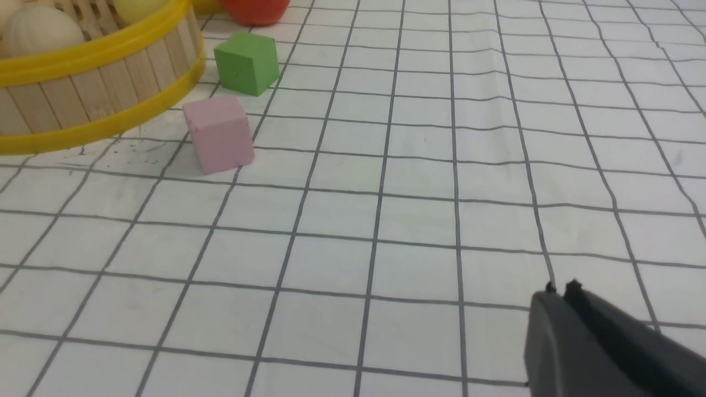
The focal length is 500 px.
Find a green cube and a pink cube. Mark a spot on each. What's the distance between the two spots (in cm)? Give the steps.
Green cube: at (246, 55), depth ≈ 38.7 cm
Pink cube: at (217, 117), depth ≈ 32.0 cm
Difference in the image plane ≈ 6.0 cm
Depth difference = 38.7 - 32.0 = 6.7 cm
Straight-line distance = √(difference in the image plane² + depth difference²) = √(6.0² + 6.7²) = 9.0 cm
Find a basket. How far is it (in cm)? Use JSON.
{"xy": [84, 91], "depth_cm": 34.0}
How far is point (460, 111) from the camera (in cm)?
39.6
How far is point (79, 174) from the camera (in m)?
0.336
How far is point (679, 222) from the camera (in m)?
0.309
